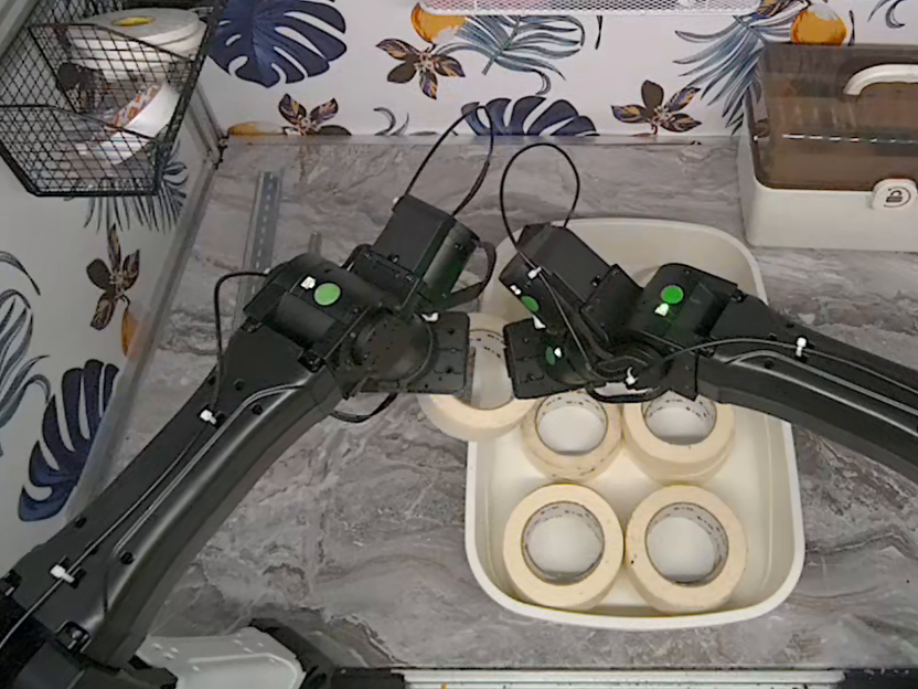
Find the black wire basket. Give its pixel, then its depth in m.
(77, 77), 0.958 m
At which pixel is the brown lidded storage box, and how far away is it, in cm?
(898, 150), 98.4 cm
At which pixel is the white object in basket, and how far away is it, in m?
(120, 63), 0.822 m
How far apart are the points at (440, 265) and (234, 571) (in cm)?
48.9
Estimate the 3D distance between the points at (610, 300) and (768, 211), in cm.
49.6
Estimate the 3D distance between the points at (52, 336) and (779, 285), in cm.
84.9
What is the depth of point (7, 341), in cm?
82.5
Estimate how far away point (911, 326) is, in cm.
103.1
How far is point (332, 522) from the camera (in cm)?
88.0
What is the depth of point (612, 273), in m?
0.604
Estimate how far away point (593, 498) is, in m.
0.823
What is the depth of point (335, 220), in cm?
113.8
